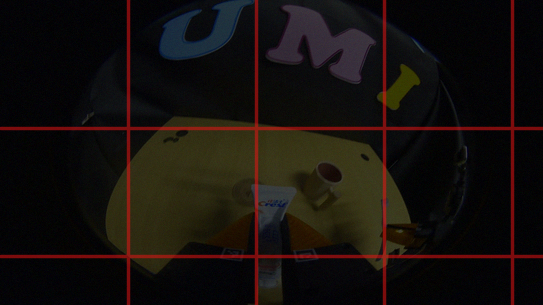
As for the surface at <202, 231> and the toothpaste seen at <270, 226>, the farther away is the surface at <202, 231>.
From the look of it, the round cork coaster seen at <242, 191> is 13 in from the camera.
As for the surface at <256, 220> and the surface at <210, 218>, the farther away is the surface at <210, 218>.
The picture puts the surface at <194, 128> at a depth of 20 in.
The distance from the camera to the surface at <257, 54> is 12 in.
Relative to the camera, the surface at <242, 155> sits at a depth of 18 in.
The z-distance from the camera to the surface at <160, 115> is 19 in.
